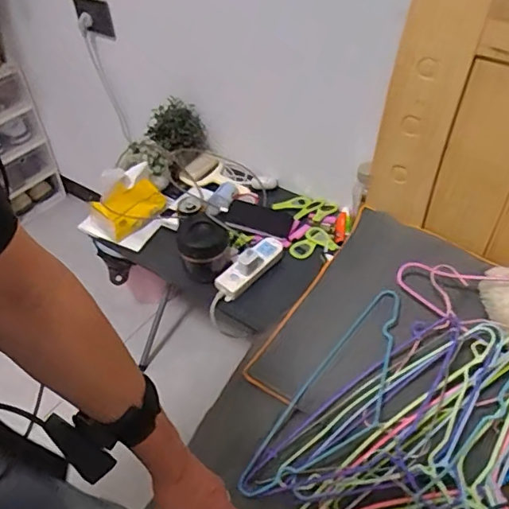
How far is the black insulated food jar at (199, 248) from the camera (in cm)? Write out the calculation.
Edge pixels: (202, 212), (202, 283)
Physical size ≈ 14.8 cm
Apparent size = 283 - 212 = 71 px
Focal length ≈ 510 px
Depth = focal length · physical size / apparent size = 510 · 14.8 / 71 = 106.3 cm
